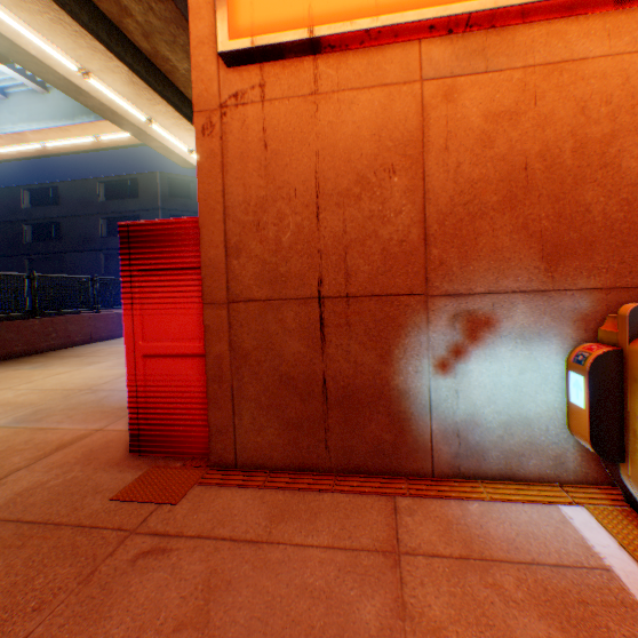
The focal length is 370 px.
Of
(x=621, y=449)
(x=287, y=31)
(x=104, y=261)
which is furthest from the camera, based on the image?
(x=104, y=261)

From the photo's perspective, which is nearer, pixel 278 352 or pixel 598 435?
pixel 598 435

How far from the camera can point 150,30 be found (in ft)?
23.3

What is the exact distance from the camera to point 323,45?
2.44 metres

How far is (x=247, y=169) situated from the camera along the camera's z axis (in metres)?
2.72

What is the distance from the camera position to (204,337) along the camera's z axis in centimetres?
307

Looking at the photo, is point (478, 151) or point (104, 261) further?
point (104, 261)

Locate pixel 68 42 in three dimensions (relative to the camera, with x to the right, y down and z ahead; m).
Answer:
(-4.69, -5.17, 6.51)

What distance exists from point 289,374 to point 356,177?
153 centimetres

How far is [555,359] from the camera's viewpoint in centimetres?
250

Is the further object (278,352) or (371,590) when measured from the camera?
(278,352)

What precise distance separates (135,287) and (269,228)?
134 cm

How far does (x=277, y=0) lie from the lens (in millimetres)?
2396

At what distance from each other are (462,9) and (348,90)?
83 centimetres

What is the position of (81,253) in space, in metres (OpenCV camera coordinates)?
(-20.12, -5.64, 30.43)

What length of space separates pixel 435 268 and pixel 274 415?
1.62 metres

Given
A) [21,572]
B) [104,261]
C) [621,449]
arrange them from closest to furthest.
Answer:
[21,572], [621,449], [104,261]

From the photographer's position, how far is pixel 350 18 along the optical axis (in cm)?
233

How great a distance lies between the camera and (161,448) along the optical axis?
3.21 metres

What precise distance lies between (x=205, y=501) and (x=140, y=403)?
1.18m

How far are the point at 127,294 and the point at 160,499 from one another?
1.67 metres

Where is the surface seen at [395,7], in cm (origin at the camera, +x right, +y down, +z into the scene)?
(49, -203, 229)

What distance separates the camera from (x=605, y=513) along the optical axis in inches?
87.4
